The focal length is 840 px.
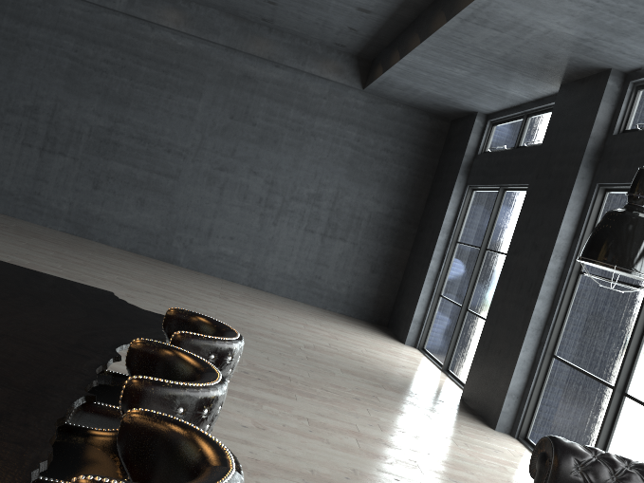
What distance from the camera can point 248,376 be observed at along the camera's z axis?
755 centimetres

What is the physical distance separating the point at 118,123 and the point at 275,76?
9.17 feet

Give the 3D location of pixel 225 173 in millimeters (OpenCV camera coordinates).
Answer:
(-1666, -1175, 14474)

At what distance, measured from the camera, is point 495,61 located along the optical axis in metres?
9.59

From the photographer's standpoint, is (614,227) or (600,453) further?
(600,453)

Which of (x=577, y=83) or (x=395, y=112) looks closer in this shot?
(x=577, y=83)

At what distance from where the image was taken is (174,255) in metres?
14.5

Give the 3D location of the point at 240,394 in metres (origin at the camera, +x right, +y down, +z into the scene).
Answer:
(-0.66, 1.24, 6.80)

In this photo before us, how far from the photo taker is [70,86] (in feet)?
46.4

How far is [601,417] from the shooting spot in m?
7.10

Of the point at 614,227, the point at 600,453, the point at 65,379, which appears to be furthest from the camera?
the point at 600,453

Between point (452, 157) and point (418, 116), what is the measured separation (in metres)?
1.27

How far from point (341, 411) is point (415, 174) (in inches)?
318

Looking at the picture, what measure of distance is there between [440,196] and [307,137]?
2.54 meters

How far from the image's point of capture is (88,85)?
1416cm

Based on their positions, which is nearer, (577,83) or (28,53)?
(577,83)

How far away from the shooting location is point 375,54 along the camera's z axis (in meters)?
13.9

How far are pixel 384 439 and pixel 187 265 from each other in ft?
27.3

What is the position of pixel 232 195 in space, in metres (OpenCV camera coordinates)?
(-1.54, -0.80, 14.51)

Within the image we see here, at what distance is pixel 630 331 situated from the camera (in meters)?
7.07

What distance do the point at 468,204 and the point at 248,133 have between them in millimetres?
3988

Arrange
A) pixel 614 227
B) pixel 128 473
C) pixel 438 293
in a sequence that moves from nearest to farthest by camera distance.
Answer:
pixel 128 473, pixel 614 227, pixel 438 293

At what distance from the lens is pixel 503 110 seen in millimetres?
12427
